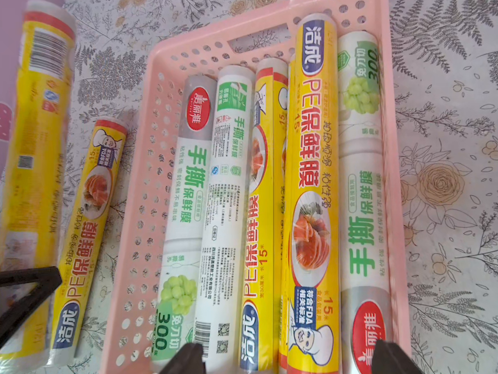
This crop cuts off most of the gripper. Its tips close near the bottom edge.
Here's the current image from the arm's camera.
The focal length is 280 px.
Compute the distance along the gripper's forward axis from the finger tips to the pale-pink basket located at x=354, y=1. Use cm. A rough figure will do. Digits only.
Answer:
23
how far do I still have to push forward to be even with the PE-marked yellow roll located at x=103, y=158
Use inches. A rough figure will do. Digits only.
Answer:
12
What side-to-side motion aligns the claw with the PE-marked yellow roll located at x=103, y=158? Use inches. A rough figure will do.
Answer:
left 10
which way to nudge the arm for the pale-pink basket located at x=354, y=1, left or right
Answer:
right
